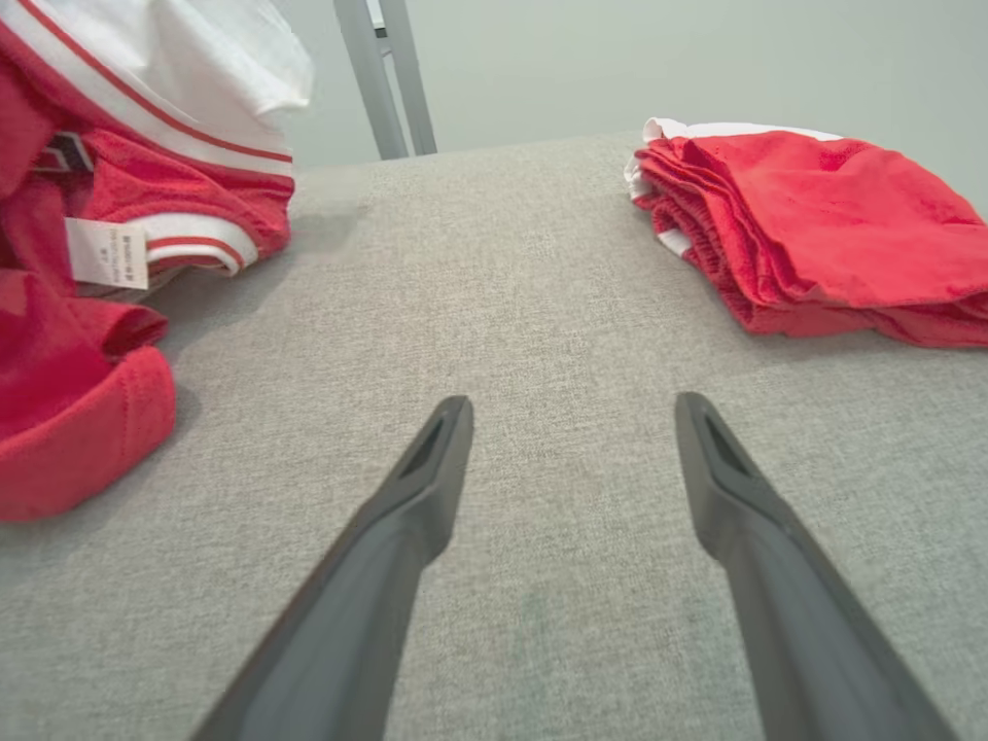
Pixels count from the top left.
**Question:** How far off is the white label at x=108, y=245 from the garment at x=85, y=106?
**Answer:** Approx. 5.2 cm.

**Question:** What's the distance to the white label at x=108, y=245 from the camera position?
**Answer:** Approx. 19.8 cm.

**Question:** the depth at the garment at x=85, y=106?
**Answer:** Approx. 18.5 cm.

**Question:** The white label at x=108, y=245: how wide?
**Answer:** Approx. 3.0 cm.

